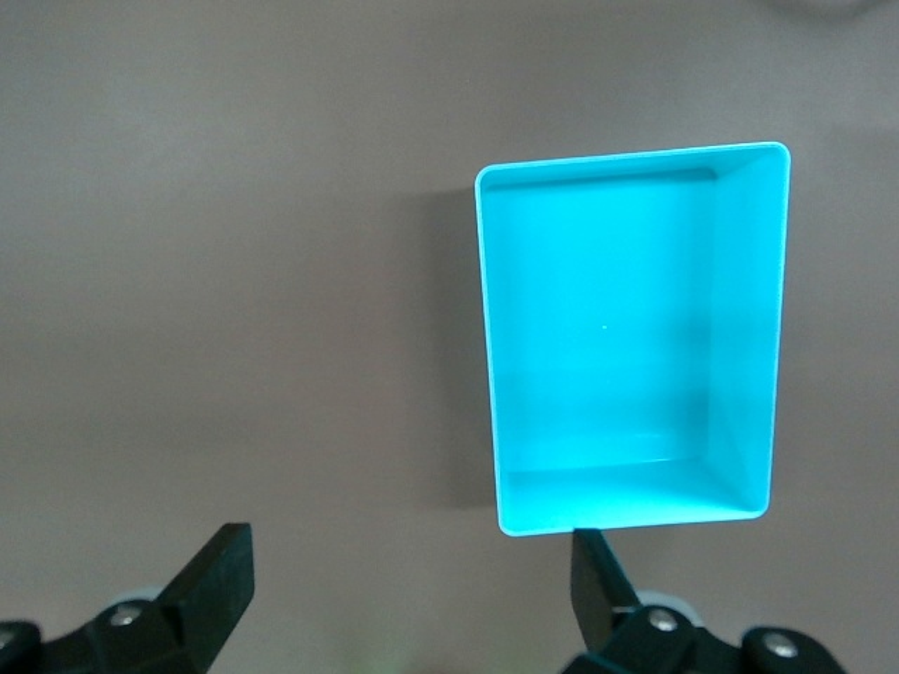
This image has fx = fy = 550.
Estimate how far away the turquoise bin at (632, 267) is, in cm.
48.6
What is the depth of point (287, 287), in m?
0.540
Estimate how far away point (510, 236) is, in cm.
52.6
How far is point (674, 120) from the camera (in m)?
0.501
